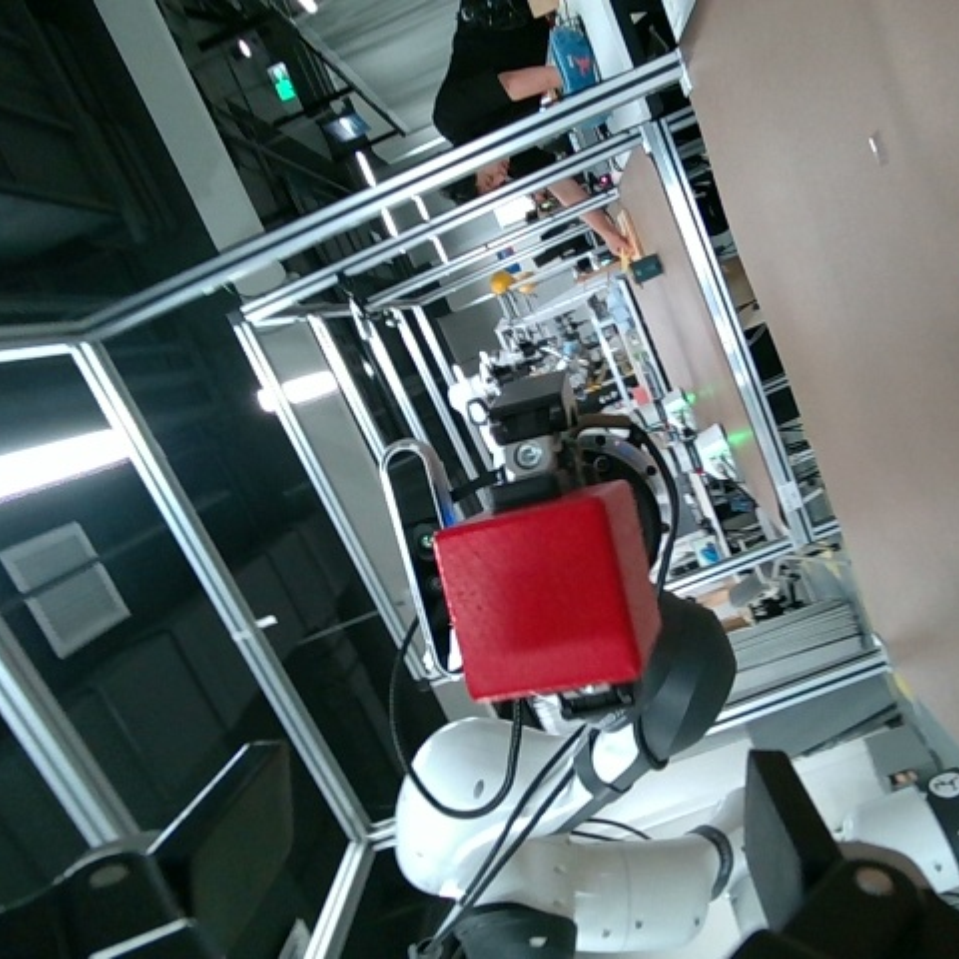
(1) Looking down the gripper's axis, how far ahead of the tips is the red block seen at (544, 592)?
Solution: 78 millimeters
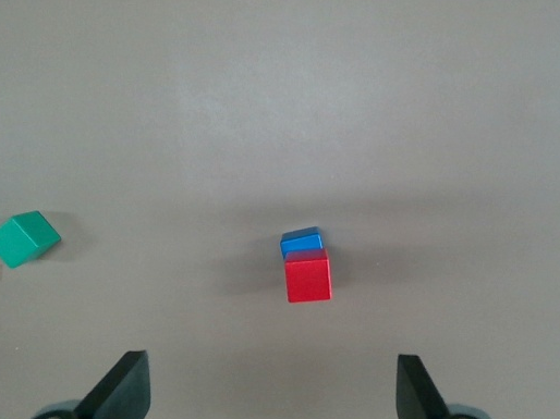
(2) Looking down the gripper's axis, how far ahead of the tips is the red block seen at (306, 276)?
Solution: 303 millimeters
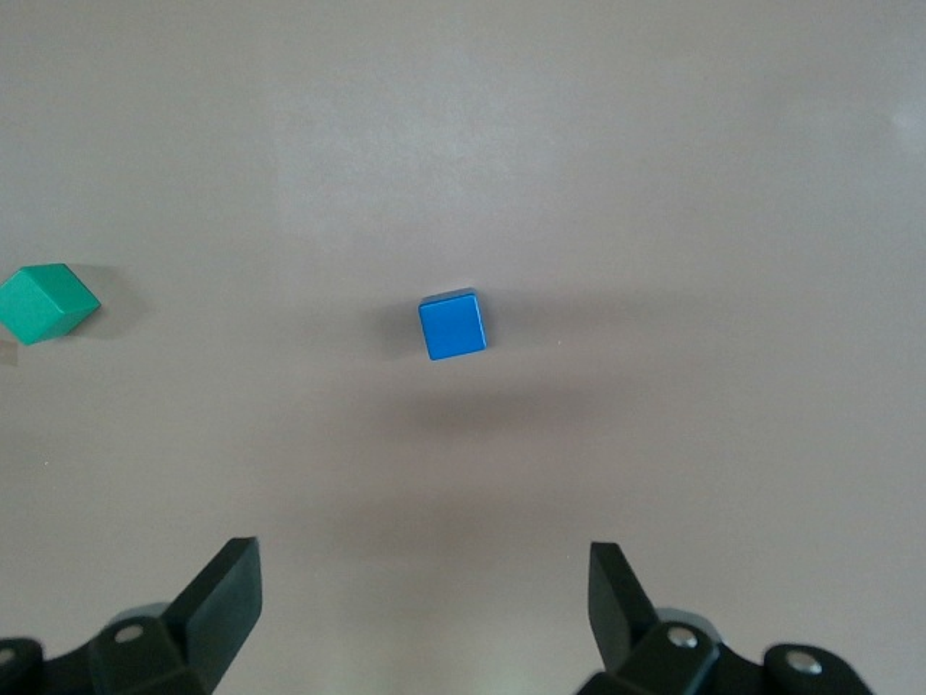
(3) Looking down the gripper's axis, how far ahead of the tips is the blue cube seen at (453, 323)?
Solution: 317 millimeters
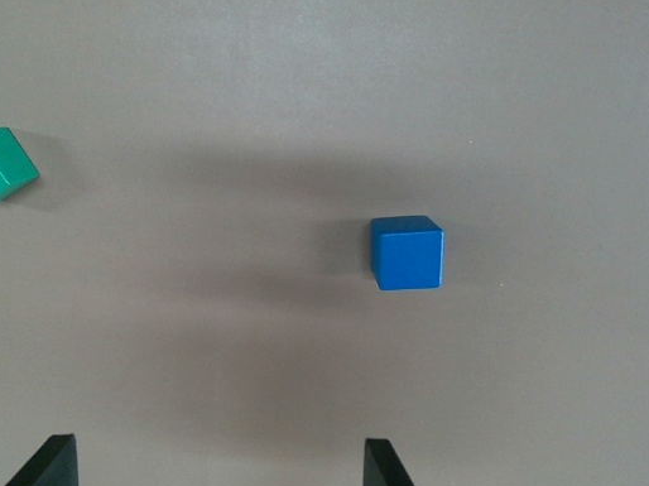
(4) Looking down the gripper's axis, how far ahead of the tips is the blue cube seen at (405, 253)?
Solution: 229 millimeters
